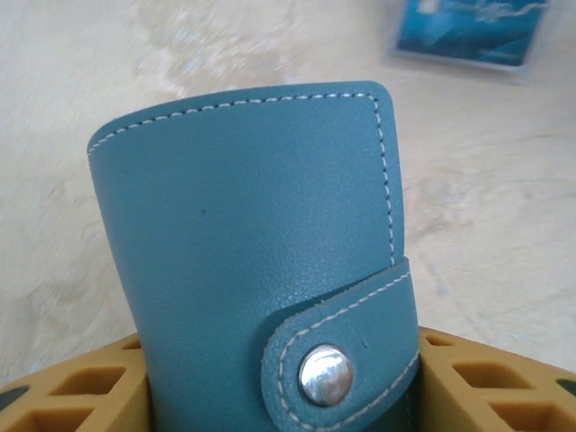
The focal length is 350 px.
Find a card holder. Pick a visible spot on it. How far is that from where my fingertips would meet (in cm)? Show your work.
Where the fingertips would meet: at (287, 341), depth ≈ 9.4 cm
Card holder: at (252, 234), depth ≈ 5.8 cm
Ahead = object depth - fingertip depth = 5.8 - 9.4 = -3.6 cm
Right of the fingertips ≈ -0.6 cm
Down from the fingertips ≈ -3.1 cm
Total distance = √(ahead² + right² + down²) = √((-3.6)² + (-0.6)² + (-3.1)²) = 4.8 cm
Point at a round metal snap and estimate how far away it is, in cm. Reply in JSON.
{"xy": [324, 374], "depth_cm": 5.6}
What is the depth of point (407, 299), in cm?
6.9
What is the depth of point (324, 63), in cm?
24.3
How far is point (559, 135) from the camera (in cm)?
23.8
